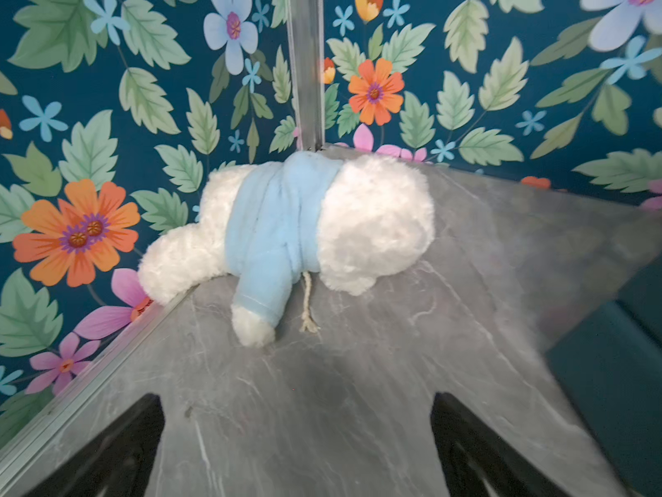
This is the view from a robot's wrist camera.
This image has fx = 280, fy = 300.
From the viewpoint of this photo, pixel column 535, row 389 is 22.4 cm away.
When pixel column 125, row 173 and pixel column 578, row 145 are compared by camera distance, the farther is pixel column 578, row 145.
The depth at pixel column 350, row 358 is 23.6 cm.
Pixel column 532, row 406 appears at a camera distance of 21.7 cm.
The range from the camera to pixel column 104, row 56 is 21.5 cm.
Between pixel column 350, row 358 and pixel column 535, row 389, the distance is 13.8 cm.
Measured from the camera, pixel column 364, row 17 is 39.1 cm away.
